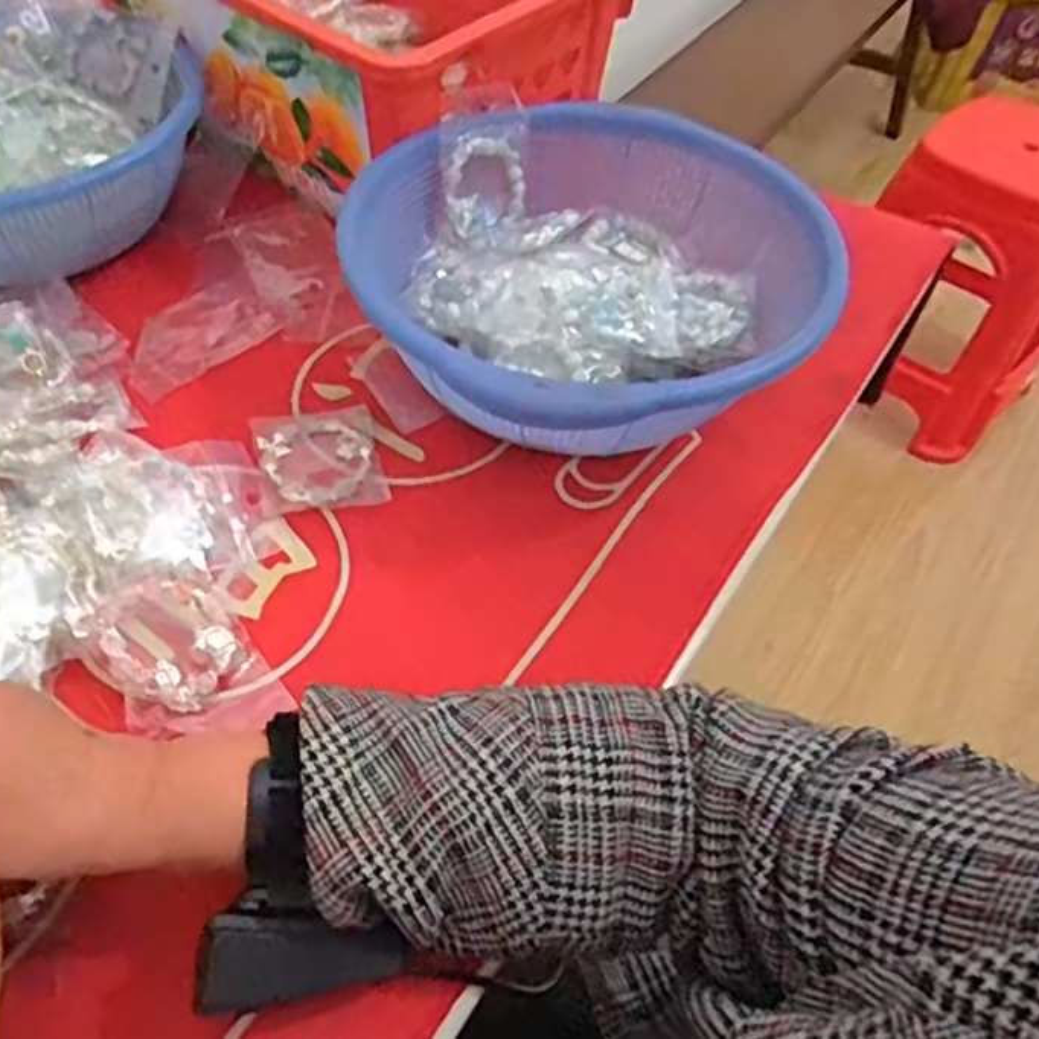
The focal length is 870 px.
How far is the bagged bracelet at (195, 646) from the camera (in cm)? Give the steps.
Edge pixels: (150, 576), (239, 726)
Actual size ≈ 8.0 cm
Apparent size = √((239 - 150)² + (726 - 576)²) = 174 px
Distance = focal length · actual size / apparent size = 870 · 8.0 / 174 = 40.0 cm
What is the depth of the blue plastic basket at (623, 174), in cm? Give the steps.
Edge pixels: (343, 279), (848, 279)
Actual size ≈ 28.3 cm
Apparent size = 848 - 343 = 505 px
Distance = focal length · actual size / apparent size = 870 · 28.3 / 505 = 48.8 cm
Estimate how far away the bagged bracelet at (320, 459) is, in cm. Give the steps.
Edge pixels: (260, 469), (376, 454)
Actual size ≈ 6.5 cm
Apparent size = √((376 - 260)² + (469 - 454)²) = 117 px
Distance = focal length · actual size / apparent size = 870 · 6.5 / 117 = 48.3 cm
